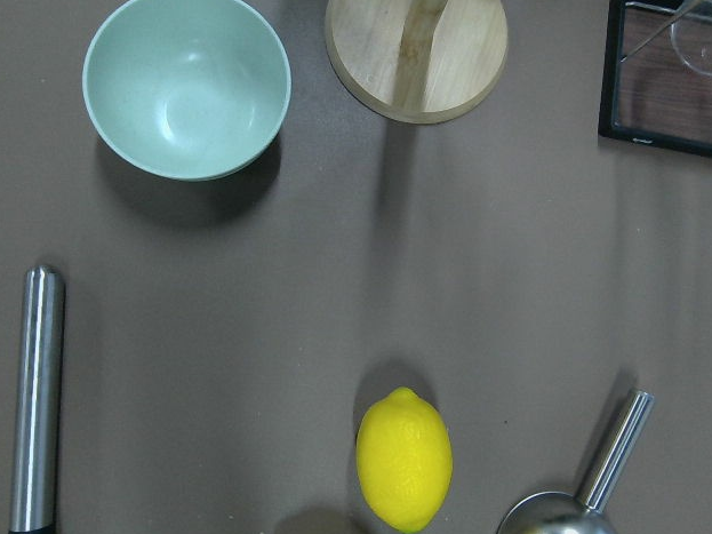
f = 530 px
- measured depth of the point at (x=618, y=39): 437 mm
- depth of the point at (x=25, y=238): 378 mm
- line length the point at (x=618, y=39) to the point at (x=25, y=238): 489 mm
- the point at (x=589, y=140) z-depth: 436 mm
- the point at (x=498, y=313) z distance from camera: 411 mm
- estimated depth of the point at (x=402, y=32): 416 mm
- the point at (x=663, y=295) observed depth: 428 mm
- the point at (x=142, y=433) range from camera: 372 mm
